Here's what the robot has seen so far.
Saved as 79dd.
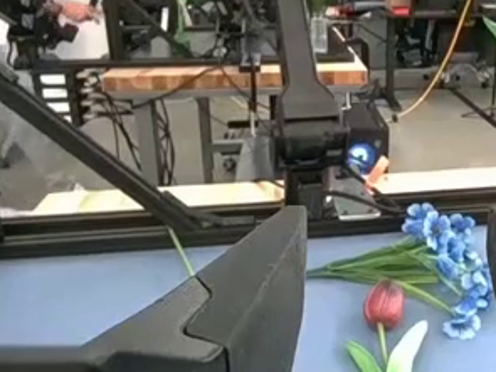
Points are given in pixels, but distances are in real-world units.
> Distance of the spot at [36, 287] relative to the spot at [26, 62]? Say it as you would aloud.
One hundred thirty-two centimetres
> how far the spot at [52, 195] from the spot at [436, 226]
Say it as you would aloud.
Fifty-three centimetres
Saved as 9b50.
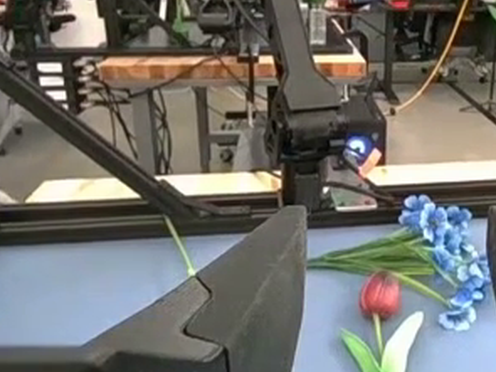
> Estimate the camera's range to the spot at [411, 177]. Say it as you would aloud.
Seventy-four centimetres
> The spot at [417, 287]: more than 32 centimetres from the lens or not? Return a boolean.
True
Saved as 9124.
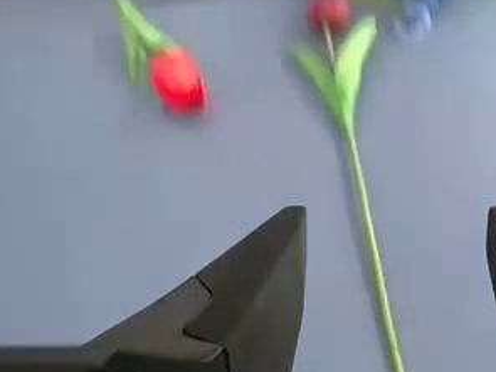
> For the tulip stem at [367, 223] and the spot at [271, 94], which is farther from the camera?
The spot at [271, 94]
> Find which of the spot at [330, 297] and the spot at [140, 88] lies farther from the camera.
The spot at [140, 88]
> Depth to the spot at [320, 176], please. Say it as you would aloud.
Thirty-six centimetres
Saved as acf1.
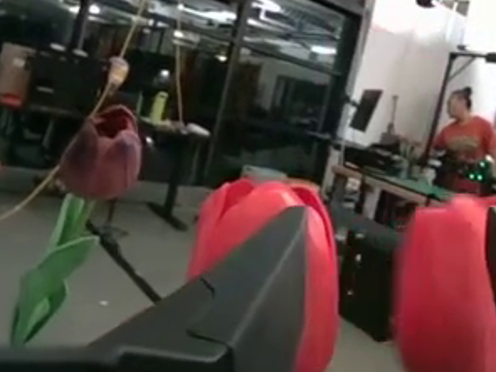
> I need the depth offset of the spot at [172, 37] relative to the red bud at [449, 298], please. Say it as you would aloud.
Four hundred fifty-nine centimetres
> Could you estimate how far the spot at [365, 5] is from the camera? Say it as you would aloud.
Five hundred thirty-eight centimetres
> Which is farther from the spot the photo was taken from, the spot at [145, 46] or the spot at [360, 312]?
The spot at [145, 46]
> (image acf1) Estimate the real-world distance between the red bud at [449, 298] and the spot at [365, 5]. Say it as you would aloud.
Five hundred seventy-one centimetres
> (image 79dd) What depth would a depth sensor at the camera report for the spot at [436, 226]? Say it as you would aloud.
Fifty-four centimetres
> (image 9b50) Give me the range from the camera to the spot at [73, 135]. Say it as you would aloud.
Sixty-two centimetres
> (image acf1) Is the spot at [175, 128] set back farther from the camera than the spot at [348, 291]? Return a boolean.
True
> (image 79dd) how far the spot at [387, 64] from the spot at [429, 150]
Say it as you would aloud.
One hundred twenty-nine centimetres
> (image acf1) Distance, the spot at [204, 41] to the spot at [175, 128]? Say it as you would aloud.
Ninety-six centimetres
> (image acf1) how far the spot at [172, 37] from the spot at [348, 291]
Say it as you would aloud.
Two hundred sixty-five centimetres
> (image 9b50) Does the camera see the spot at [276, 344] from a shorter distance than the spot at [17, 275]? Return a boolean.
True
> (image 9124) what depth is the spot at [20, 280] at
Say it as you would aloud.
Thirty-four centimetres
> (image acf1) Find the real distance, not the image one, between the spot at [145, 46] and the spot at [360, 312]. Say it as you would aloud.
Two hundred seventy-eight centimetres
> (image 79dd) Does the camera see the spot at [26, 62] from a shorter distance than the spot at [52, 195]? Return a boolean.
False
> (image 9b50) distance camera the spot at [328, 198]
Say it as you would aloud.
Sixty-six centimetres
